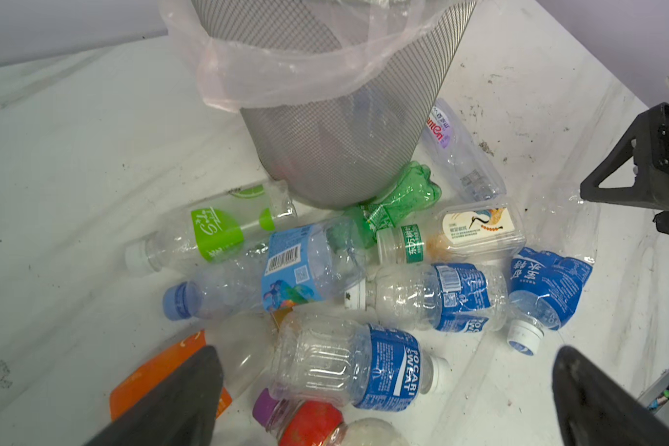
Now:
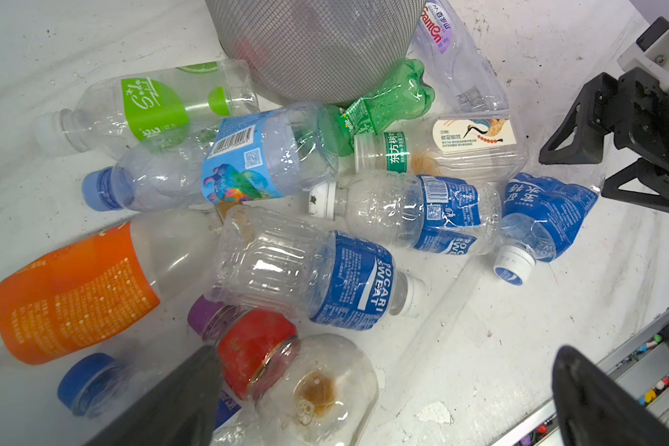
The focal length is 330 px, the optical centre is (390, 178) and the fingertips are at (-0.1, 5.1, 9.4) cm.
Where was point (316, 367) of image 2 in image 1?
out of view
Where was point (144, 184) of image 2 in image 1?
[211, 295]
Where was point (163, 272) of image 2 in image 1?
[232, 373]
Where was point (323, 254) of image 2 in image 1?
[362, 350]
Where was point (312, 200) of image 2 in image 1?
[347, 297]
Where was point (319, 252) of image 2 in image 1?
[359, 348]
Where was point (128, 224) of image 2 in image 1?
[202, 334]
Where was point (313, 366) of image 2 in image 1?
out of view
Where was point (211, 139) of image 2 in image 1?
[263, 254]
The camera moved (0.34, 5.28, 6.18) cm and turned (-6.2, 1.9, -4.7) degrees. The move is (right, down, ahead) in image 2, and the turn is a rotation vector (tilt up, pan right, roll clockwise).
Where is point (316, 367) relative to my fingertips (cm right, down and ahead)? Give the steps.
Match in image 1: out of view, so can't triangulate
Depth: about 21.7 cm
Right of the camera: about -4.8 cm
Down from the camera: about 11.6 cm
Offset = (right, down, depth) - fingertips = (-4.8, 11.6, 21.7) - (-0.1, 5.1, 9.4) = (-4.7, 6.5, 12.3) cm
If I closed now, would that point be between the fingertips? no
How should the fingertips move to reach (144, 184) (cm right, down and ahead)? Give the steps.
Match in image 1: (211, 295)
Lens distortion: small, but non-square pixels can throw off triangulation
Depth: about 26.2 cm
Right of the camera = (x - centre x) * depth / focal length = (144 - 390) * 26.2 / 330 = -19.5 cm
Down from the camera = (y - centre y) * depth / focal length = (184 - 178) * 26.2 / 330 = 0.5 cm
Offset = (right, down, depth) - fingertips = (-19.5, 0.5, 26.2) - (-0.1, 5.1, 9.4) = (-19.4, -4.6, 16.8) cm
If I closed now, would that point be between the fingertips? no
